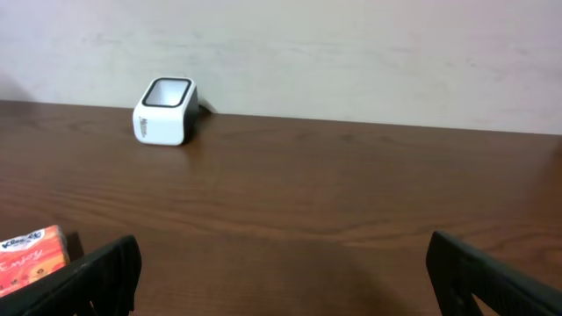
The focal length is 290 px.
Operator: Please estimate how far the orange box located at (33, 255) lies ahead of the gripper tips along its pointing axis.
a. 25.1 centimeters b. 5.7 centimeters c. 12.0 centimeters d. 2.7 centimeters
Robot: c.
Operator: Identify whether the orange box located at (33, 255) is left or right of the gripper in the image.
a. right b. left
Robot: b.
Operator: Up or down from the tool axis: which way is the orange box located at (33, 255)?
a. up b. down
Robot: b.
